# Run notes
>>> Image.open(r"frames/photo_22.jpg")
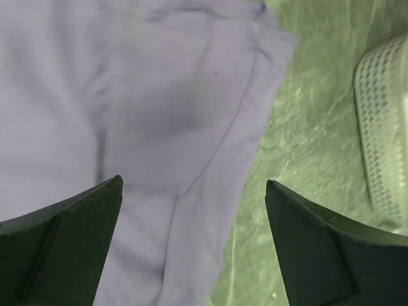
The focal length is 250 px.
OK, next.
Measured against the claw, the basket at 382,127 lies right.
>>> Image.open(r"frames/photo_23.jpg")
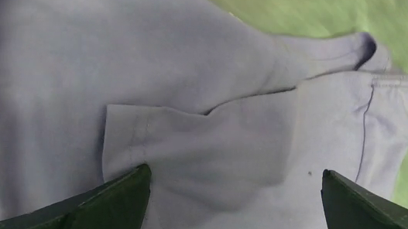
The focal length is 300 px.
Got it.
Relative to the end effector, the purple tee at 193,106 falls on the left.
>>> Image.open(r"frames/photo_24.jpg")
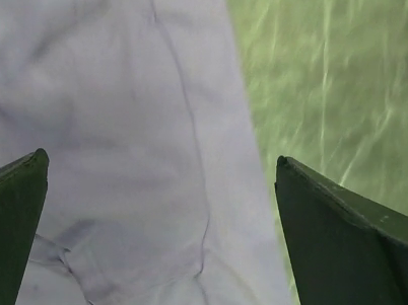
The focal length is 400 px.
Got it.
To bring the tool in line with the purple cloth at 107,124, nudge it left.
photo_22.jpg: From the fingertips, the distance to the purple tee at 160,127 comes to 14 centimeters.
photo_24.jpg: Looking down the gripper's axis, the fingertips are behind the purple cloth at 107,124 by 9 centimeters.
